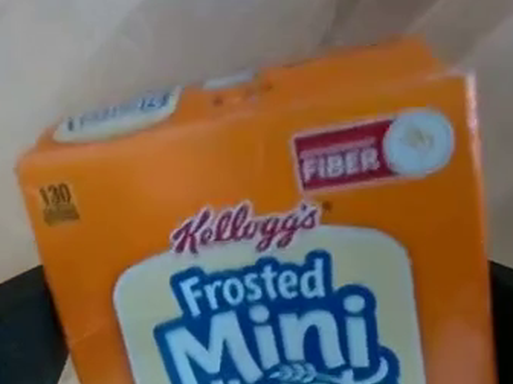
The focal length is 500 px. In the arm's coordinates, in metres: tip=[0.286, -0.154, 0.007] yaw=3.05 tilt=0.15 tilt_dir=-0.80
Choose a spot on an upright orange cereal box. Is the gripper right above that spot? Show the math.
Upright orange cereal box: at (261, 275)
Going straight down, the gripper lands at: (275, 277)
Offset right in the picture ≈ -0.002 m
Offset up in the picture ≈ 0.012 m
Picture right, in the arm's axes = (cos(yaw), sin(yaw)) = (cos(3.05), sin(3.05)) = (-0.996, 0.091)
Picture up, in the arm's axes = (-sin(yaw), cos(yaw)) = (-0.091, -0.996)
Move = offset right × picture right + offset up × picture up = -0.002 × (-0.996, 0.091) + 0.012 × (-0.091, -0.996) = (0.001, -0.012) m
Target = tip + move = (0.286, -0.154) + (0.001, -0.012) = (0.287, -0.166) m
Distance to move = √(0.001² + (-0.012)²) = 0.012 m
Lined up (within 0.02 m)? 0.012 < 0.02, so yes
